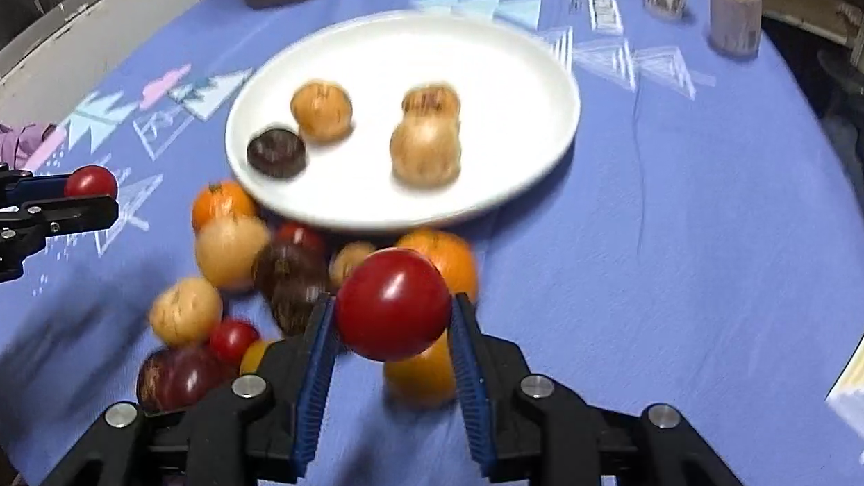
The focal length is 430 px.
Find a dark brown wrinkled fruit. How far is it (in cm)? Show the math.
Pixel: (276, 153)
Edge pixels: (246, 152), (305, 152)
Size in pixels = 305 - 246 = 59 px
Actual size ≈ 4.0 cm
Distance from the camera = focal length * actual size / size in pixels = 430 * 4.0 / 59 = 29.2 cm
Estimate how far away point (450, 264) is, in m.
0.191
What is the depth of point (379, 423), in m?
0.179
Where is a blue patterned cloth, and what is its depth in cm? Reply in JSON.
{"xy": [692, 262], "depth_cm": 20.2}
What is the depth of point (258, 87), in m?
0.336
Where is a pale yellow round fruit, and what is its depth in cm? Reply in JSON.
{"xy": [229, 243], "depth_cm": 21.7}
